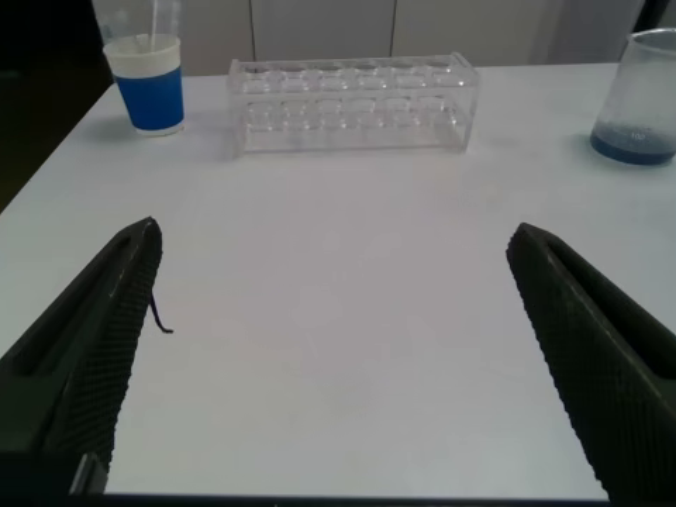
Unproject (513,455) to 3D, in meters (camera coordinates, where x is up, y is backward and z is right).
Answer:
(-0.100, -0.235, 0.086)

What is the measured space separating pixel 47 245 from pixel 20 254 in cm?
2.0

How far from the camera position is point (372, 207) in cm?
39.5

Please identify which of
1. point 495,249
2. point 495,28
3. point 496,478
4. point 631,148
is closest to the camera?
point 496,478

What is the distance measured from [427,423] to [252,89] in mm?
330

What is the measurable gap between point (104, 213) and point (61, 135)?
84.54 inches

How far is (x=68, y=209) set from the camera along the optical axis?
0.381 m

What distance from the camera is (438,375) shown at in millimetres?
269

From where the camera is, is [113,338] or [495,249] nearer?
[113,338]

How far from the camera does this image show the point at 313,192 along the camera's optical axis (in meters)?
0.412

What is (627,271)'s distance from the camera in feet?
1.133

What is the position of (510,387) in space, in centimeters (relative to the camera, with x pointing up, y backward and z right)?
(-7.5, -26.5, 9.6)

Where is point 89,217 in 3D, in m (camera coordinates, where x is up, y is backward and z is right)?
(0.031, -0.371, -0.214)

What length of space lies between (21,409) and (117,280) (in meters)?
0.031

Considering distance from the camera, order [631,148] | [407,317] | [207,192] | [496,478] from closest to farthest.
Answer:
[496,478]
[407,317]
[207,192]
[631,148]

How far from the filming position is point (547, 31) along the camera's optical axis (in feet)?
3.514

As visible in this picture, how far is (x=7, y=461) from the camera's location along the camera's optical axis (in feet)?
0.182

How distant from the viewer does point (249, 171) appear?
0.435 metres

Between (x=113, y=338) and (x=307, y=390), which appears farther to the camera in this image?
(x=307, y=390)

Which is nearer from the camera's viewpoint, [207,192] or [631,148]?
[207,192]

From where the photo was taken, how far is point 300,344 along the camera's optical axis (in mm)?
281

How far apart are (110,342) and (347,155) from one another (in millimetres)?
402

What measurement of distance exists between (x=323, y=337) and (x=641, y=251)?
9.99 inches
